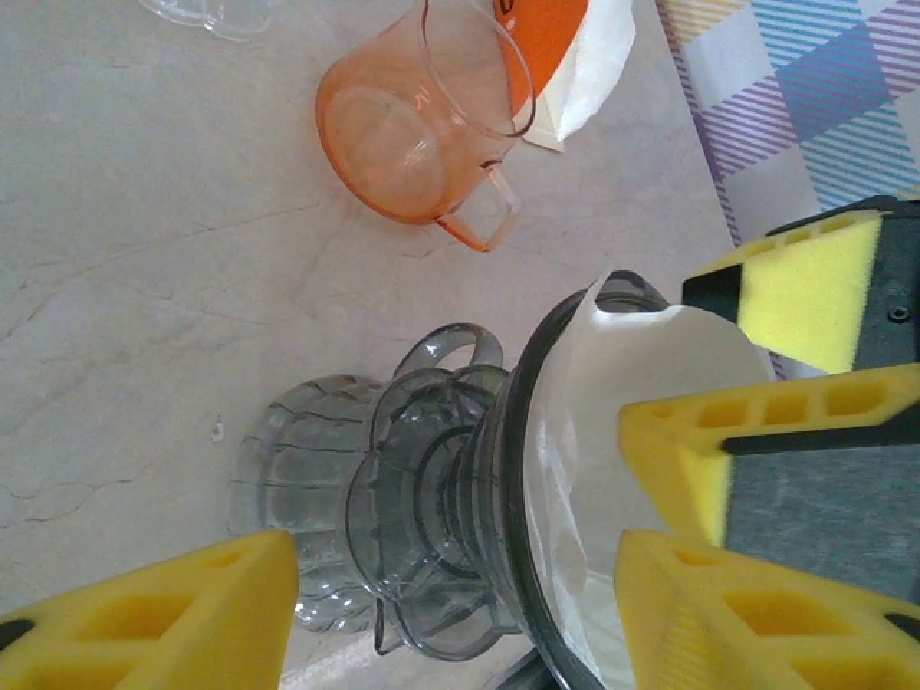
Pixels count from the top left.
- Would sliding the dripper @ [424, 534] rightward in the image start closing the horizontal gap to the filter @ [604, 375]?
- yes
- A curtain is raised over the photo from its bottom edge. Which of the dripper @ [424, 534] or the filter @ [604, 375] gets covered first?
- the dripper
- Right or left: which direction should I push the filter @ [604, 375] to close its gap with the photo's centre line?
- left
